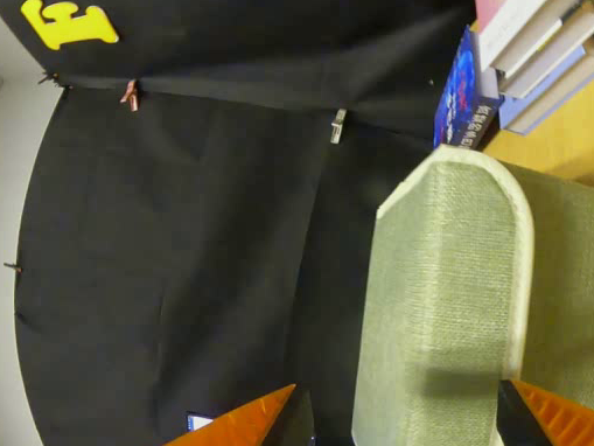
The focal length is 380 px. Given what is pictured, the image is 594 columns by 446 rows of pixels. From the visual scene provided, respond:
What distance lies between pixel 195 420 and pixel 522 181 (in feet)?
3.372

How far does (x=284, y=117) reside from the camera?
112.6cm

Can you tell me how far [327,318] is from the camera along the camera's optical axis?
1036mm

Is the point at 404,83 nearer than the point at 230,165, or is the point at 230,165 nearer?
the point at 404,83

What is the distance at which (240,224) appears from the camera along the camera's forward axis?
1.106m

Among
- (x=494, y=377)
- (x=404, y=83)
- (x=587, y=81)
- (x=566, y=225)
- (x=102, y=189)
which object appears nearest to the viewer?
(x=494, y=377)

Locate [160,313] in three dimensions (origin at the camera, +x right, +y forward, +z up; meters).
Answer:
(-0.437, 1.108, -0.304)

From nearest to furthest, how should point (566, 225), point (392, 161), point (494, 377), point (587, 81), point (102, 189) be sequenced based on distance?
point (494, 377)
point (566, 225)
point (587, 81)
point (392, 161)
point (102, 189)

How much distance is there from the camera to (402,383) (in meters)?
0.176

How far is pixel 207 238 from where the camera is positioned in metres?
1.116

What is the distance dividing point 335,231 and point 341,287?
178 mm

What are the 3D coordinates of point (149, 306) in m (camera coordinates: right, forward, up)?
(-0.474, 1.116, -0.282)

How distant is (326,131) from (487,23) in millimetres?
789

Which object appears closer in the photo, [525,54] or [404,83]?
[525,54]

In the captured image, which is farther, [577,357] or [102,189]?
[102,189]

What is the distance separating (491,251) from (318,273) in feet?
2.944

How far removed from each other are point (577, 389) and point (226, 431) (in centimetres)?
20.6

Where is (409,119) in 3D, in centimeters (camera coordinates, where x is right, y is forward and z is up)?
(30.1, 101.1, 33.8)

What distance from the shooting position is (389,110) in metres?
1.019

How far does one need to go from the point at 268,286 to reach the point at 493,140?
2.524 ft

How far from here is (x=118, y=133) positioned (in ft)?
4.035

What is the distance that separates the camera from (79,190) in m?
1.228

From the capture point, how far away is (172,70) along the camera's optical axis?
108.8 centimetres
